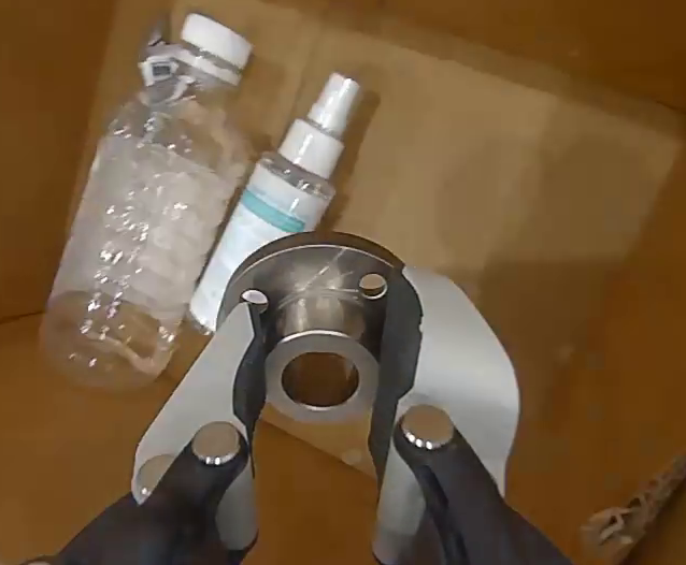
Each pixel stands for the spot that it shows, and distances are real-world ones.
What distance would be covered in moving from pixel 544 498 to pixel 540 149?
0.15 m

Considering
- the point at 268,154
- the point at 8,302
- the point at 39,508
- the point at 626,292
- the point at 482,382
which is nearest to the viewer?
the point at 482,382

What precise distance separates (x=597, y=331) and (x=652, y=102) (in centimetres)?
9.9

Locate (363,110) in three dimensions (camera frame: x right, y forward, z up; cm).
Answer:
(0.8, 25.1, 8.2)

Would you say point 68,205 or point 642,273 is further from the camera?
point 68,205

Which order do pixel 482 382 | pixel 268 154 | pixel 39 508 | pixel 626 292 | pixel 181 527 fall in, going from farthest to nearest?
pixel 268 154
pixel 626 292
pixel 39 508
pixel 482 382
pixel 181 527

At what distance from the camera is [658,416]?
14.3cm

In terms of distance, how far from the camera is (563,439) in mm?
206

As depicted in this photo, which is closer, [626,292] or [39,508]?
[39,508]

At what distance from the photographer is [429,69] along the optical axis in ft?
0.79

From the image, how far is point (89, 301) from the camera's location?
0.803 feet

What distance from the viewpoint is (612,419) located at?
170mm

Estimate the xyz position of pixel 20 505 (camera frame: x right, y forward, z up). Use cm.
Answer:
(-12.1, 18.1, -8.3)

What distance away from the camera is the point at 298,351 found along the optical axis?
0.12 m

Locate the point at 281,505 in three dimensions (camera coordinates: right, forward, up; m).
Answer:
(-0.030, 0.233, -0.104)

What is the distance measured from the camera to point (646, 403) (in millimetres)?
153

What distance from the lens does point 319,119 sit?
23.2 centimetres

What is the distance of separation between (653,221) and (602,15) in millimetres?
97

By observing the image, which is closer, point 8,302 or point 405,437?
point 405,437

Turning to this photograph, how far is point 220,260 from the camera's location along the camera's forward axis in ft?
0.82

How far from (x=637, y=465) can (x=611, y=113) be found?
152 mm

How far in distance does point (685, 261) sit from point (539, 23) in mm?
95

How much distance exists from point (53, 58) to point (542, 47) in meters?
0.22
